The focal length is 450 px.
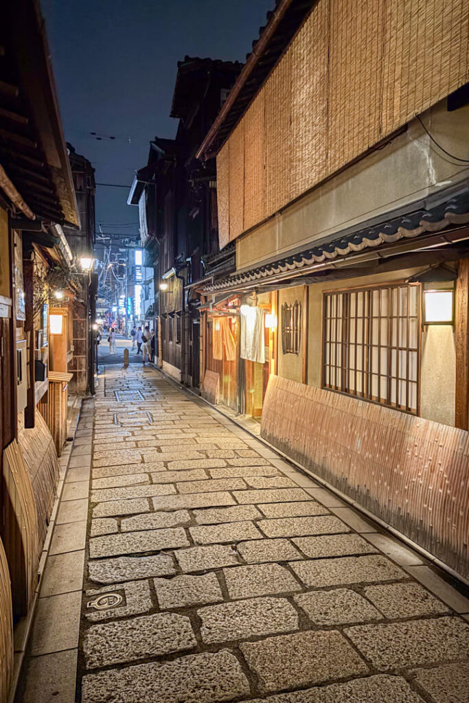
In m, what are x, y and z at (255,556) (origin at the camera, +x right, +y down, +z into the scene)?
(0.28, 2.73, 5.97)

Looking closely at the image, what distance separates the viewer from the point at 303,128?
988cm

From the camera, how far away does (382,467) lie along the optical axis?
716 centimetres

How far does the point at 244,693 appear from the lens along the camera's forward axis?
367 centimetres

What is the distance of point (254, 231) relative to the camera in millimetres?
14578

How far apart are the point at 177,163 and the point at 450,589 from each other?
27512 mm

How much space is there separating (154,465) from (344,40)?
916 cm

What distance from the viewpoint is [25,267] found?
23.3ft

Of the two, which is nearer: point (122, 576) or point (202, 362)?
point (122, 576)

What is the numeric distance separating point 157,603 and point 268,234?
420 inches

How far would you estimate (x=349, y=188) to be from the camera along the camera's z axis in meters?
8.82

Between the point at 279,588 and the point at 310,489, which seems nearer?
the point at 279,588

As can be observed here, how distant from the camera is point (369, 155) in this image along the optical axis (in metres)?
8.09

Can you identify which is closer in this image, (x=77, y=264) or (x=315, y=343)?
(x=315, y=343)

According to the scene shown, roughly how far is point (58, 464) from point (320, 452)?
211 inches

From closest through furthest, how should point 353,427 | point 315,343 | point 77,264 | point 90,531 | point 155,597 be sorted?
point 155,597, point 90,531, point 353,427, point 315,343, point 77,264

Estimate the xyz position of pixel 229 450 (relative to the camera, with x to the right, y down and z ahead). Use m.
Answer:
(-0.12, 2.51, 11.43)

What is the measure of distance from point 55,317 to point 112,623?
9378 mm

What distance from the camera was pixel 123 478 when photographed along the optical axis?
9117 millimetres

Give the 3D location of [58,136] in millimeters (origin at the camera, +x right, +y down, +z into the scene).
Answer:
(-1442, -1766, 3676)

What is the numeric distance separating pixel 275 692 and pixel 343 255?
5.28 meters

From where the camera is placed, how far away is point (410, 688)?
3.71 meters

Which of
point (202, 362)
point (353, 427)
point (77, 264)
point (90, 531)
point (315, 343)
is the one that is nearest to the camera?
point (90, 531)
